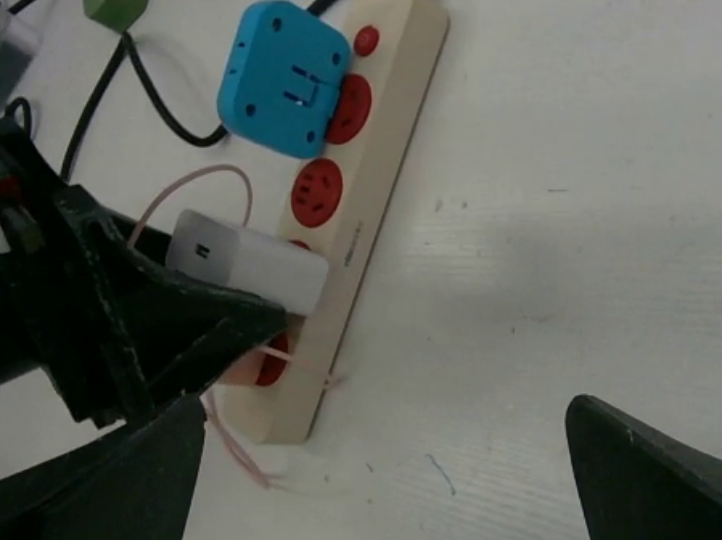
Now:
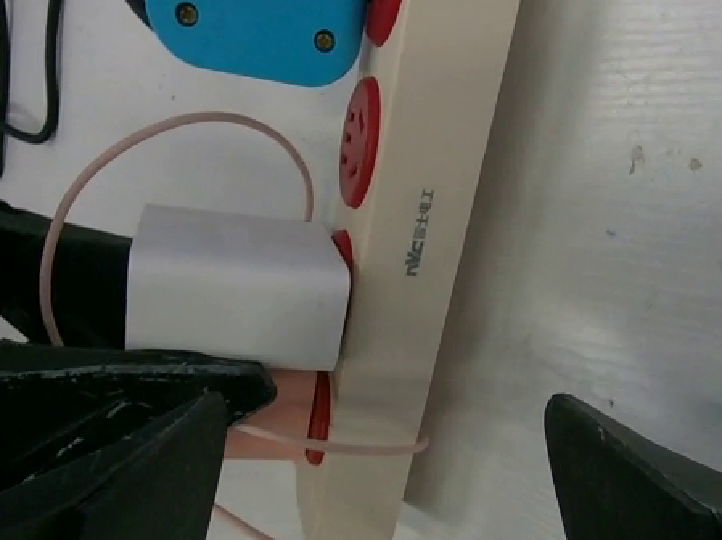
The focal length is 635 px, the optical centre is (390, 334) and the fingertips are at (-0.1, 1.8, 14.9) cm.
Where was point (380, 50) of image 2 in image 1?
[337, 146]
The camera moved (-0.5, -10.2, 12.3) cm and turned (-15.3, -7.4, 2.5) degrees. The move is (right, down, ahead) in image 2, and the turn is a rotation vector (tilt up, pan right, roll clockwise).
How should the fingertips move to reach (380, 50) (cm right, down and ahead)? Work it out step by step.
In image 1: (337, 146)
Lens distortion: small
With the camera's turn undone = (337, 146) rotated by (15.3, 7.4, -2.5) degrees = (405, -58)
Parallax in y = -58 − 50 = -108 px
Pixels from centre = -58 − 334 = -392 px
Depth = (focal length × move down − pixels from centre × move ahead) / parallax = (635 × (-10.2) − (-392) × 12.3) / (-108) = (-6477 − (-4821.6)) / (-108) = -1655.4 / (-108) = 15.3 cm
Right of the camera = (x − centre x) × depth / focal length = (380 − 390) × 15.3 / 635 = -0.2 cm
Down from the camera = (y − centre y) × depth / focal length = (50 − 334) × 15.3 / 635 = -6.8 cm
Offset = (right, down, depth) − fingertips = (-0.2, -6.8, 15.3) − (-0.1, 1.8, 14.9) = (-0.1, -8.6, 0.4) cm
Between the fingers? no
